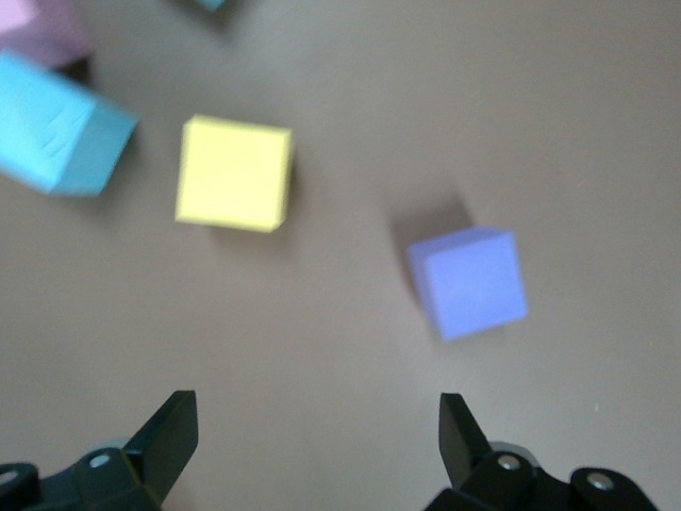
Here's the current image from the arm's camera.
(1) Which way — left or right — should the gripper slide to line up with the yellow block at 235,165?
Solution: Left
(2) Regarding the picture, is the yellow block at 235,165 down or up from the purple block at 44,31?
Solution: Down
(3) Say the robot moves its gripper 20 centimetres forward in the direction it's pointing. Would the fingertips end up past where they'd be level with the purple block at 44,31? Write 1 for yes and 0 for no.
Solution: 1
